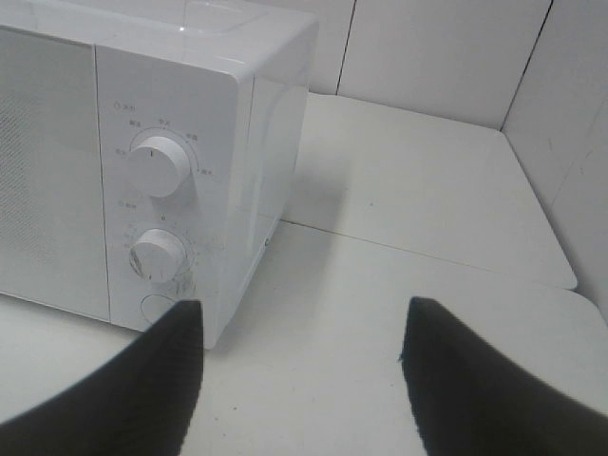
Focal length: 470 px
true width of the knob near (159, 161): 4 centimetres
